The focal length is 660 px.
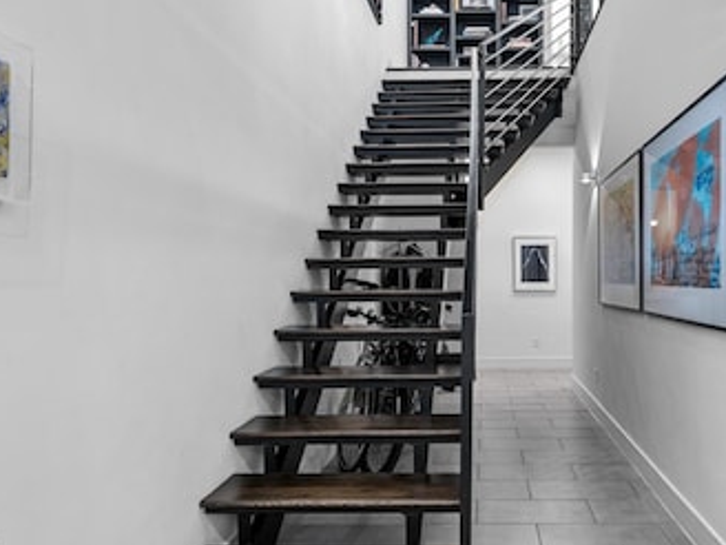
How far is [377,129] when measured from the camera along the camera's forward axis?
241 inches

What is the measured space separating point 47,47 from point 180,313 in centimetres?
102

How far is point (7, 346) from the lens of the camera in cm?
171

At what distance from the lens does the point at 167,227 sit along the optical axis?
2.47 meters

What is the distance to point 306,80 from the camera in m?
4.27

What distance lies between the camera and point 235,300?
3109 mm

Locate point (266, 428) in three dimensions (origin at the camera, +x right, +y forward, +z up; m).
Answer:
(-0.39, 2.99, -0.68)

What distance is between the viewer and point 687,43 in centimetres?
293

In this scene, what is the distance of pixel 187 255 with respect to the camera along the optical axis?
103 inches

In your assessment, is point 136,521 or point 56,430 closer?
point 56,430

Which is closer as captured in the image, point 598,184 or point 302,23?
point 302,23

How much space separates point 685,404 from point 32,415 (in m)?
2.69

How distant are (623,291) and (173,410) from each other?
3.04 meters

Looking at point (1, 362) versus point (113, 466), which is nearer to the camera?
point (1, 362)

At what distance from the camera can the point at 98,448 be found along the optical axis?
205 centimetres

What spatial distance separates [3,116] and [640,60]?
3.46m

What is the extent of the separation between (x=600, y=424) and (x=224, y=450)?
11.6ft

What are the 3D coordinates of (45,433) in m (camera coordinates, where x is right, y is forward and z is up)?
(-0.77, 1.83, -0.40)

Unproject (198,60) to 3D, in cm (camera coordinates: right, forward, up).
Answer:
(-62, 275, 83)

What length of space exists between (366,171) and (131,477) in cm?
337

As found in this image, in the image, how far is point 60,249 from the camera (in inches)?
74.8

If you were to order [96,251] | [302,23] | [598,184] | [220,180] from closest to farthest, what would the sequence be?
[96,251]
[220,180]
[302,23]
[598,184]

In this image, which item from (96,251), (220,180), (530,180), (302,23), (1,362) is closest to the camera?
(1,362)
